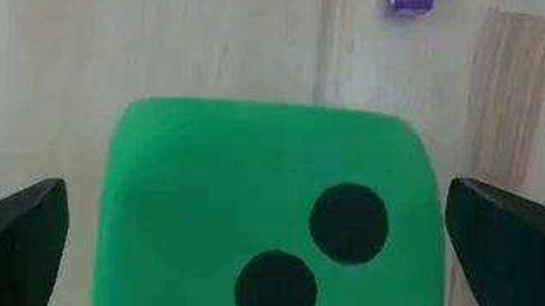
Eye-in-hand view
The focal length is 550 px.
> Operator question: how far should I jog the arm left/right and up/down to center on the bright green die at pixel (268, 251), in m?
right 0.002 m, down 0.012 m
